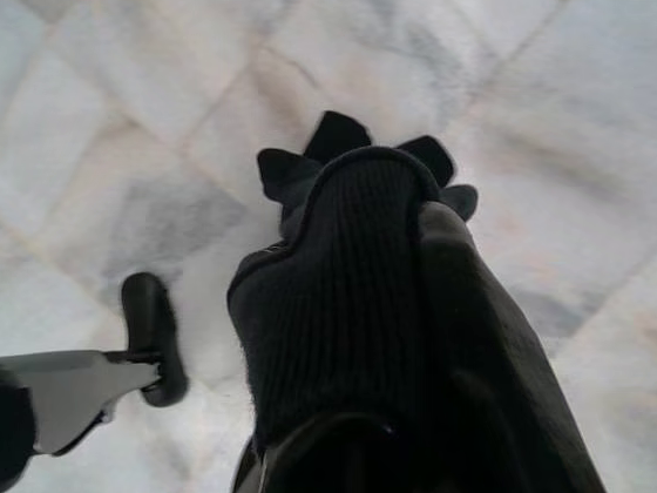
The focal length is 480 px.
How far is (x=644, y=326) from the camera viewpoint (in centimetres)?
61.8

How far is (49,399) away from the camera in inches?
15.92

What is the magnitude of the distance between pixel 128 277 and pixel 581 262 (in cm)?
61.4

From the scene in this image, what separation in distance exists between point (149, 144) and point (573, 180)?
576mm

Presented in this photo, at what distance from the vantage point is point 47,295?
0.689 metres

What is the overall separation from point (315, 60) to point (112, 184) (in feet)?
1.093

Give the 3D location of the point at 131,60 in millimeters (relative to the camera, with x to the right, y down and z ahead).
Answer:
(-276, -261, 664)

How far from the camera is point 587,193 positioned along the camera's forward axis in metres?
0.616

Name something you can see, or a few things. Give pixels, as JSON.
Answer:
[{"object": "black garment", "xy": [345, 303]}]

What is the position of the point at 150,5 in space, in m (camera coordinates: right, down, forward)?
(-0.248, -0.337, 0.659)

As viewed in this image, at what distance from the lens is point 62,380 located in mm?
425

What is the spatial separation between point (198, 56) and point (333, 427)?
0.675 meters

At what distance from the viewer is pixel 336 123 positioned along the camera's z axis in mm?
633

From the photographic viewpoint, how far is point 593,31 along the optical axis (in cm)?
60.5

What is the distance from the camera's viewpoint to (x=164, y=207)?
0.667 m
